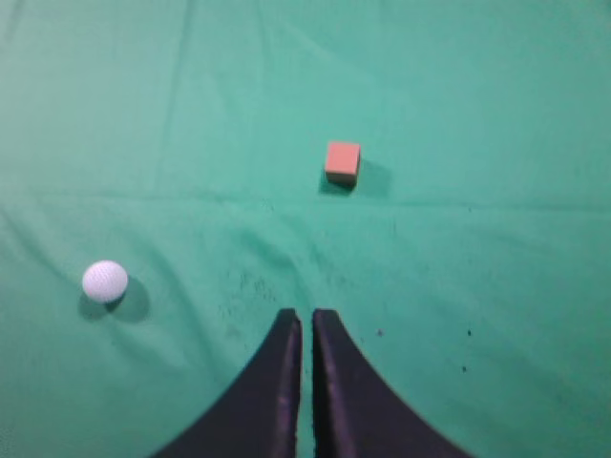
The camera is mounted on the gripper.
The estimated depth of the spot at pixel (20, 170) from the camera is 56 cm.
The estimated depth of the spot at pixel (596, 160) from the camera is 45 cm.
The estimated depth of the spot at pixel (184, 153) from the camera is 53 cm.
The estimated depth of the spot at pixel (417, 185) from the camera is 47 cm.
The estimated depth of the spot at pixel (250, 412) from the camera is 7 cm.
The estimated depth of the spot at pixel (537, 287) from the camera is 42 cm.
